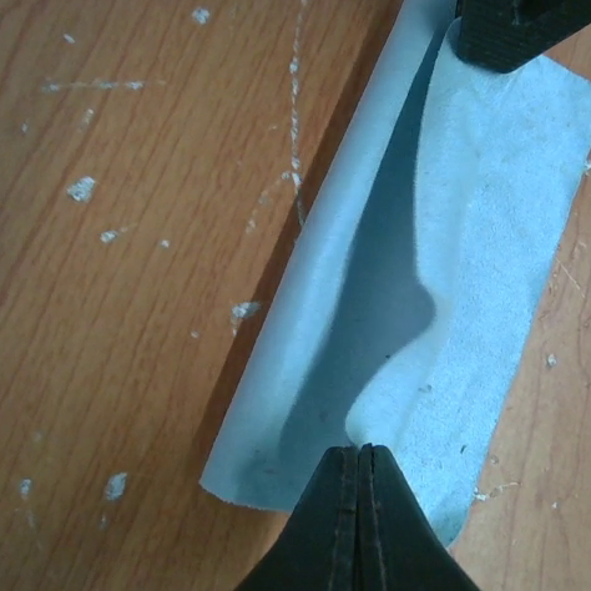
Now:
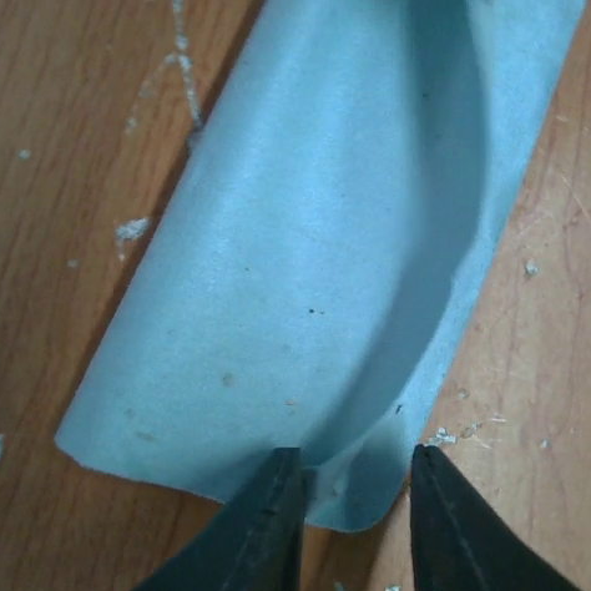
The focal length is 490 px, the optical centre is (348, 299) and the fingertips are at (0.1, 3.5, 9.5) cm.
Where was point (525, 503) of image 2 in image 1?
[537, 554]
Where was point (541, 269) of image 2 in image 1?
[559, 362]
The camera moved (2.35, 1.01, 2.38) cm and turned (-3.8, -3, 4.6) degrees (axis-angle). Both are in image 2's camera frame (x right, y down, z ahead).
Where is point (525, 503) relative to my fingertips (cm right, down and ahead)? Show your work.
In image 1: (537, 554)
Lens distortion: small
Without the rotation = (537, 554) rotated by (3.8, 3, -4.6) degrees = (579, 503)
Disparity in x = 579 − 525 = 54 px
Pixels from centre = 579 − 348 = 231 px
Depth = (focal length × move right − pixels from centre × move ahead) / disparity = (490 × 2.35 − 231 × 2.38) / 54 = (1151.5 − 549.78) / 54 = 601.72 / 54 = 11.1 cm
Right of the camera = (x − centre x) × depth / focal length = (525 − 348) × 11.1 / 490 = 4.0 cm
Down from the camera = (y − centre y) × depth / focal length = (503 − 299) × 11.1 / 490 = 4.6 cm
Offset = (right, down, depth) − fingertips = (4.0, 4.6, 11.1) − (0.1, 3.5, 9.5) = (3.9, 1.1, 1.6) cm
Between the fingers? maybe
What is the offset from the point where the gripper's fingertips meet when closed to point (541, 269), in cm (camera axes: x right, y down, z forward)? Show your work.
In image 1: (559, 362)
Lens distortion: small
Without the rotation = (559, 362) rotated by (3.8, 3, -4.6) degrees = (592, 312)
Disparity in x = 592 − 541 = 51 px
Pixels from centre = 592 − 348 = 244 px
Depth = (focal length × move right − pixels from centre × move ahead) / disparity = (490 × 2.35 − 244 × 2.38) / 51 = (1151.5 − 580.72) / 51 = 570.78 / 51 = 11.2 cm
Right of the camera = (x − centre x) × depth / focal length = (541 − 348) × 11.2 / 490 = 4.4 cm
Down from the camera = (y − centre y) × depth / focal length = (269 − 299) × 11.2 / 490 = -0.7 cm
Offset = (right, down, depth) − fingertips = (4.4, -0.7, 11.2) − (0.1, 3.5, 9.5) = (4.3, -4.2, 1.7) cm
Between the fingers? no
